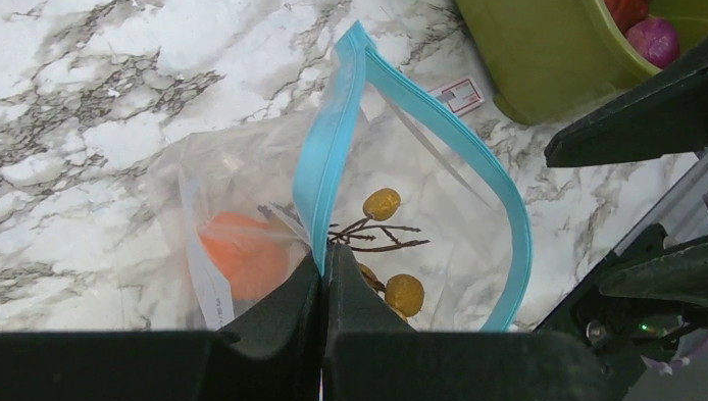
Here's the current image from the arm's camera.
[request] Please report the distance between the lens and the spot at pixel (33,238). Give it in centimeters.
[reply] 31.4 cm or so.
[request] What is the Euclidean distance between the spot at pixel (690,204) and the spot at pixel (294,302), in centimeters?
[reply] Just about 70.1 cm.
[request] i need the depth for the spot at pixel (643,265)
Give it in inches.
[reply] It's 5.1 in away.
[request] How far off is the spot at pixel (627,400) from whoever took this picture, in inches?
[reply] It's roughly 19.3 in from the lens.
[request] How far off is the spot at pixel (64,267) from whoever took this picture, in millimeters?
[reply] Roughly 318 mm.
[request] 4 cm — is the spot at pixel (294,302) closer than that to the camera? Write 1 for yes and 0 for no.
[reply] 0
